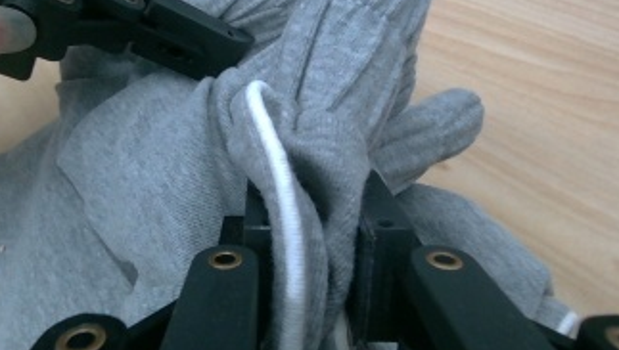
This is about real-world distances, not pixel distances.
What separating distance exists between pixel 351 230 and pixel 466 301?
0.026 metres

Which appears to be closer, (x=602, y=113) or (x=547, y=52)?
(x=602, y=113)

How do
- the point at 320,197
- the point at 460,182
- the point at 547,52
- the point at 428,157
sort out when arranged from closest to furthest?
the point at 320,197 < the point at 428,157 < the point at 460,182 < the point at 547,52

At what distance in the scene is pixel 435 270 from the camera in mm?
70

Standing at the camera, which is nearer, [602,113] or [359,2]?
[359,2]

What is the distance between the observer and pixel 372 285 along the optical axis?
0.255 ft

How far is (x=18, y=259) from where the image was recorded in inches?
6.00

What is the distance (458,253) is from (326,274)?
2.4cm

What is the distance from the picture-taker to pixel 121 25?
0.125 metres

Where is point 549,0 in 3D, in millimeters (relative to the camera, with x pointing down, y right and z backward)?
(-94, 128, -232)

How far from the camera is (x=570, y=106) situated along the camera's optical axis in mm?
192

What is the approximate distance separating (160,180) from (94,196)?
0.038 metres

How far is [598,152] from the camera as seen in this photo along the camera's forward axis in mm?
178

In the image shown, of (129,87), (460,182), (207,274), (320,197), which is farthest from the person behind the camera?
(460,182)

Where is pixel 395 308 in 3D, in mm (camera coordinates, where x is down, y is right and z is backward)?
(24, 15, -78)

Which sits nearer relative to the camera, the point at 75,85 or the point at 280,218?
the point at 280,218

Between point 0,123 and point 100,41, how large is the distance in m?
0.128

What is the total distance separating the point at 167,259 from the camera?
102mm

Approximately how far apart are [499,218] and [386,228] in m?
0.103

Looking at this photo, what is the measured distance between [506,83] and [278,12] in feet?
0.385

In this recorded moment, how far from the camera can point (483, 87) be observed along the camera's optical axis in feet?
0.658

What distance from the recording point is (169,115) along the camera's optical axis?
122 mm

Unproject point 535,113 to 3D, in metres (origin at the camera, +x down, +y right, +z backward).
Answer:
(-0.027, 0.099, -0.191)
